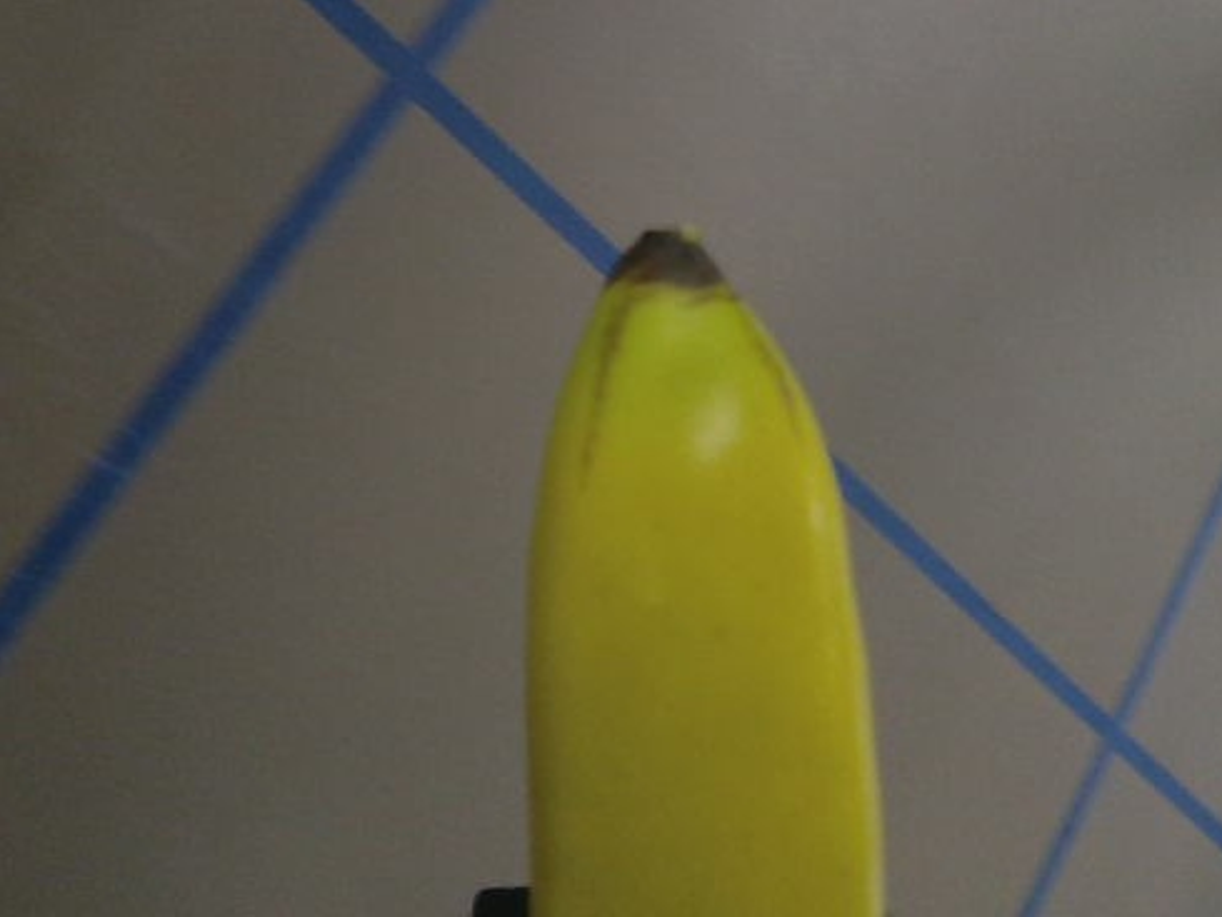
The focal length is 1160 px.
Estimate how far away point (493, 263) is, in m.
0.354
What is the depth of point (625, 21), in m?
0.371
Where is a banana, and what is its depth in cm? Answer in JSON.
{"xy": [703, 768], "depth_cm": 11.7}
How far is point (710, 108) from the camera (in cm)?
38.8
